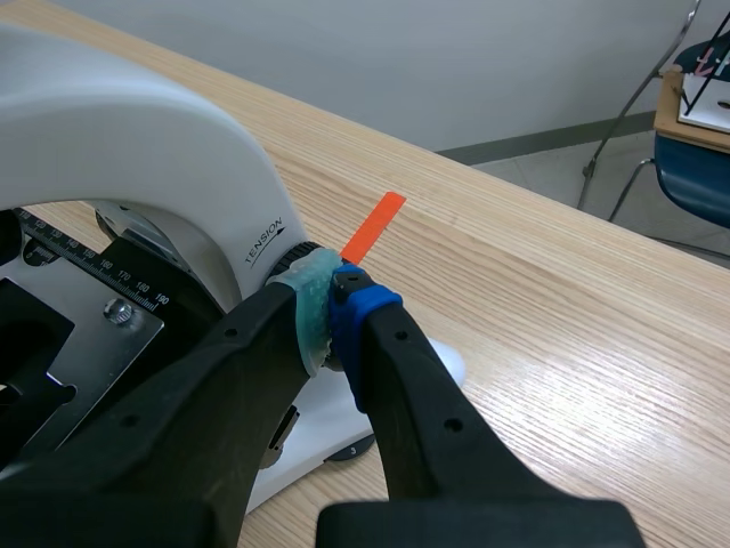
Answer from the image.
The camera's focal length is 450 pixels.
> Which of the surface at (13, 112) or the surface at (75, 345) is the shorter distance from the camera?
The surface at (13, 112).
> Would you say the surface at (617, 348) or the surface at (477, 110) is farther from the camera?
The surface at (477, 110).
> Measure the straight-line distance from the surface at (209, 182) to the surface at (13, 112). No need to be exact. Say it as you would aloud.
Five centimetres.
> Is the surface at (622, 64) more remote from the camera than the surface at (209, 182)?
Yes.
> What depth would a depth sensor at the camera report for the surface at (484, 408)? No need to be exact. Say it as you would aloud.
Thirty-two centimetres.
